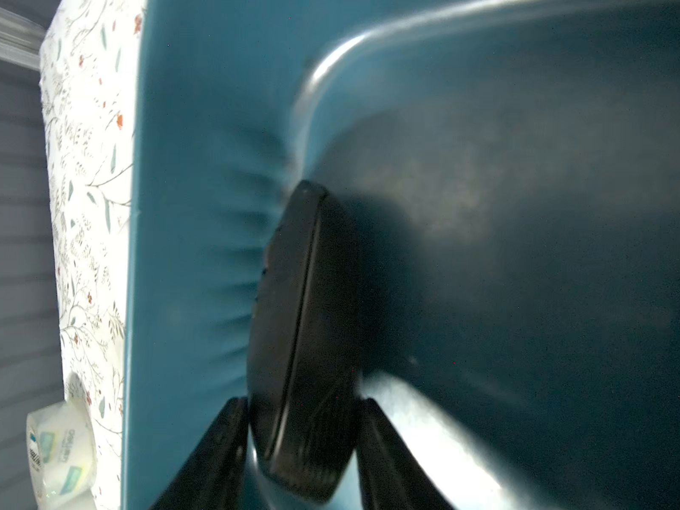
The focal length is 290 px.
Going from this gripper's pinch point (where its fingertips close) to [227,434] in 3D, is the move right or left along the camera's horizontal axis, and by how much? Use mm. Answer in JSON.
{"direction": "left", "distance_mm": 19}

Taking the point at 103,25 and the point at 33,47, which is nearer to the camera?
the point at 103,25

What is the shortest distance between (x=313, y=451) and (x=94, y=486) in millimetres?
464

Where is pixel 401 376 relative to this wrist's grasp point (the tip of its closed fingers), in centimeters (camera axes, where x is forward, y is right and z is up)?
(1.3, 3.3, 0.8)

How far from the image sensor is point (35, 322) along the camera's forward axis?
0.391 m

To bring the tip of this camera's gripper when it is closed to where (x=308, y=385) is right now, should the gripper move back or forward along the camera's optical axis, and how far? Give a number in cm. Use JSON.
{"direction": "back", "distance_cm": 1.8}

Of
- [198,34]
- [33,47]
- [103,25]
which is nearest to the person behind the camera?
[198,34]

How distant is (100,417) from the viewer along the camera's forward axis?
304 mm

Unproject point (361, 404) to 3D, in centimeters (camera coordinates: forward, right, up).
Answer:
(9.0, 0.6, -4.3)

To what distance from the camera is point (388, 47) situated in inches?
3.70

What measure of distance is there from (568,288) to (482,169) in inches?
1.42

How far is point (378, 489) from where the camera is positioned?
2.83 inches

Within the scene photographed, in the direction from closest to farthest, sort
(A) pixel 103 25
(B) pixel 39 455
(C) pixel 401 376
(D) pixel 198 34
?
1. (D) pixel 198 34
2. (C) pixel 401 376
3. (A) pixel 103 25
4. (B) pixel 39 455

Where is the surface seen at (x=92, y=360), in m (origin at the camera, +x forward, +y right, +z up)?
(0.308, -0.296, -0.117)

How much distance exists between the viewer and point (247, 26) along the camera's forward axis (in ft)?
0.269

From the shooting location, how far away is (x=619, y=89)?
72 mm

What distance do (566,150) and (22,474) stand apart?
70.4 centimetres

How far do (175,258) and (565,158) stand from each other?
124 millimetres

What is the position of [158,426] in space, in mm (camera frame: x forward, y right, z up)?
(115, -78, -68)

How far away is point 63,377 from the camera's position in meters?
0.420

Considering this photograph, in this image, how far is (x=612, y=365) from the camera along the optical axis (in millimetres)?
80

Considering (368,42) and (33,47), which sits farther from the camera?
(33,47)

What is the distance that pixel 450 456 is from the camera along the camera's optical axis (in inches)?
3.99

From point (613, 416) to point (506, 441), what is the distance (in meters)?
0.026

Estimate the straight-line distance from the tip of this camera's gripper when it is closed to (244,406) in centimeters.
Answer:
2.1

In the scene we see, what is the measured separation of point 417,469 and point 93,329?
382 millimetres

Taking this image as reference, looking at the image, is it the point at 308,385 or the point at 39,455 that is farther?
the point at 39,455
